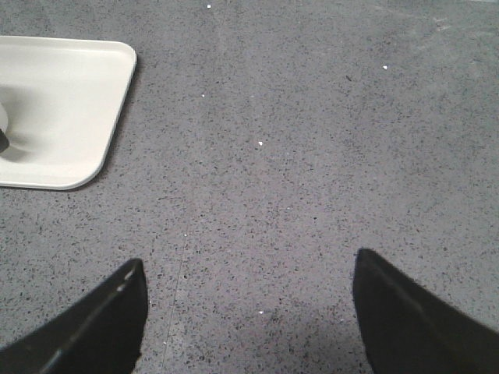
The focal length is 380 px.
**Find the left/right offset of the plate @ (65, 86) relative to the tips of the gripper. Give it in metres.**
Left by 0.222 m

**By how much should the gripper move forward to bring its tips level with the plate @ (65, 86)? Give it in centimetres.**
36.8 cm

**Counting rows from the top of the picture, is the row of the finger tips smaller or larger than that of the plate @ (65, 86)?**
Larger

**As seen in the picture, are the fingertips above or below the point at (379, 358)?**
Above

